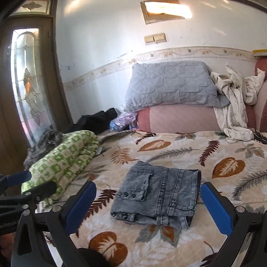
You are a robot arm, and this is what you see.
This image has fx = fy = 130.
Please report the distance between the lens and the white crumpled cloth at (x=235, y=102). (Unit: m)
About 0.526 m from the camera.

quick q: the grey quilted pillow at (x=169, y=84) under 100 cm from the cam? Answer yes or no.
yes

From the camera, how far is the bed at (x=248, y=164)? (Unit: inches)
13.3 in or so.

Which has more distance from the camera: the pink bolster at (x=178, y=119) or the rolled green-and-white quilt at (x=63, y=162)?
the pink bolster

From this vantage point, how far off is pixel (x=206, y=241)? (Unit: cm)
Roughly 16.9 cm from the viewpoint.

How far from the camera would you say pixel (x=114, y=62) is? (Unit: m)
That's 0.999 m.

